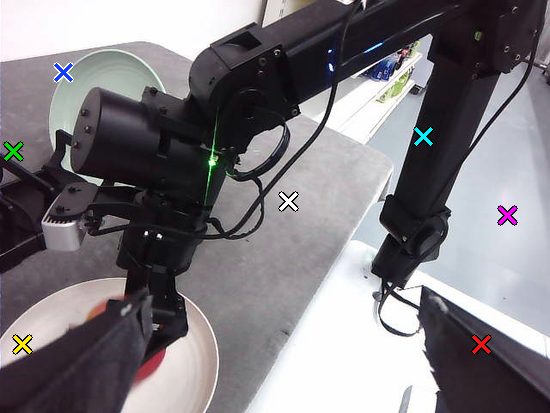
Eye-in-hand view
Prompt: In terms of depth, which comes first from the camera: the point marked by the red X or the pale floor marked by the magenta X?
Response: The closer one is the point marked by the red X.

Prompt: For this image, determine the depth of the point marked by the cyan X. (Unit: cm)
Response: Its depth is about 45.2 centimeters.

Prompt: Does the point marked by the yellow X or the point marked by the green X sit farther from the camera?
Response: That would be the point marked by the green X.

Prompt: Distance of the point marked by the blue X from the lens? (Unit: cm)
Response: Roughly 84.4 centimeters.

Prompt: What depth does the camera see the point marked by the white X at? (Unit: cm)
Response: The depth is 69.8 centimeters.

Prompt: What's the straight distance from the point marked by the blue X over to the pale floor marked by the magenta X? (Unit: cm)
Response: About 267.0 centimeters.

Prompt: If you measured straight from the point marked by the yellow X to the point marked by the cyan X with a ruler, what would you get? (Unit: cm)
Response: Somewhere around 46.7 centimeters.

